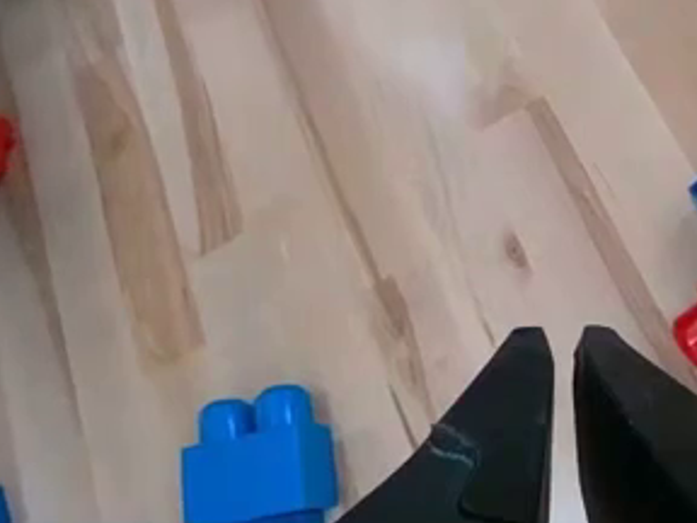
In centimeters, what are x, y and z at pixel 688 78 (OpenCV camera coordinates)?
(16.2, -8.8, 35.1)

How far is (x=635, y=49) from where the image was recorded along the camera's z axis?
1.204ft

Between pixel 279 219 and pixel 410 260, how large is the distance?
0.08 metres

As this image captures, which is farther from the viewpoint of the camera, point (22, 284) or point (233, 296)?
point (22, 284)

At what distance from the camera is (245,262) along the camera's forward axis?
445 millimetres

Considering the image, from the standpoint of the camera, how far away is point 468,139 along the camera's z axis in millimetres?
399

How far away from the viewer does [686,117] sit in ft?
1.14

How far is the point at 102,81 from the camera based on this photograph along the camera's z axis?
533mm

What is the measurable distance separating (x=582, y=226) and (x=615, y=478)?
29.4 centimetres

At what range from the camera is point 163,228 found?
0.48 metres

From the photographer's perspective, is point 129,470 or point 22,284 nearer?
point 129,470

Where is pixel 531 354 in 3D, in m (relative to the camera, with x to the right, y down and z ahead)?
(0.022, 0.011, 0.092)

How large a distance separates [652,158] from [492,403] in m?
0.31

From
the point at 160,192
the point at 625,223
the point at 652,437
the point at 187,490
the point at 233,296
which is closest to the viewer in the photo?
the point at 652,437

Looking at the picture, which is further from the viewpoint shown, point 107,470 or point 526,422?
point 107,470

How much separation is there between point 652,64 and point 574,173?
2.61 inches

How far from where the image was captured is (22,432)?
488 mm

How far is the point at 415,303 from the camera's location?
39.1 centimetres

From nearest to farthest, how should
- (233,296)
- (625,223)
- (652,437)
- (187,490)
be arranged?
(652,437) < (625,223) < (187,490) < (233,296)

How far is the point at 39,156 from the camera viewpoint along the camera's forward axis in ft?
1.77

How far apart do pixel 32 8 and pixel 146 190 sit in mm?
189

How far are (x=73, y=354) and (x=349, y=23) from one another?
9.67 inches

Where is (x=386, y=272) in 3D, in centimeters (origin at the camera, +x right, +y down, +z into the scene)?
(2.1, 0.5, 40.3)
